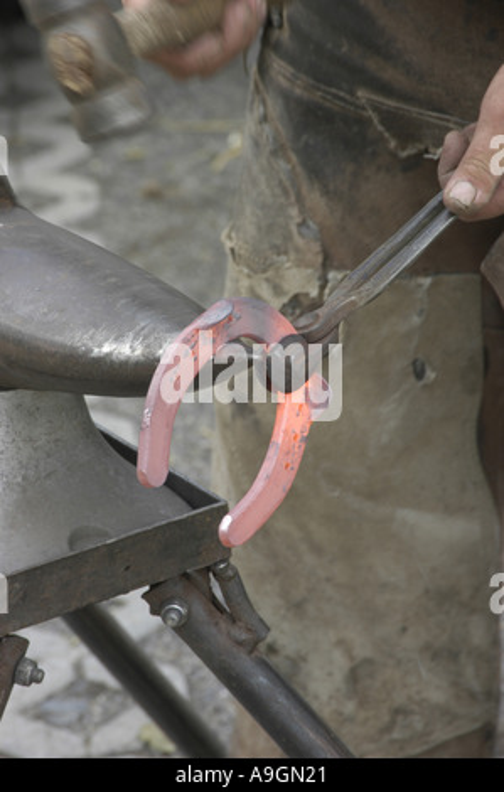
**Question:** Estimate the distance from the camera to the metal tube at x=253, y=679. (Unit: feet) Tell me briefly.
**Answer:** Depth: 4.1 feet.

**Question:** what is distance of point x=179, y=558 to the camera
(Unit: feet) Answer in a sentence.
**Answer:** It's roughly 4.0 feet from the lens.

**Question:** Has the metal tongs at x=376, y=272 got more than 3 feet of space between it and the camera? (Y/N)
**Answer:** Y

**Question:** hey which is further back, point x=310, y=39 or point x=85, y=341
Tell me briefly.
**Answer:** Point x=310, y=39, by depth.

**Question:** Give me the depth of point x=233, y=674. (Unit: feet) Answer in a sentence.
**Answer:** The camera is 4.1 feet from point x=233, y=674.

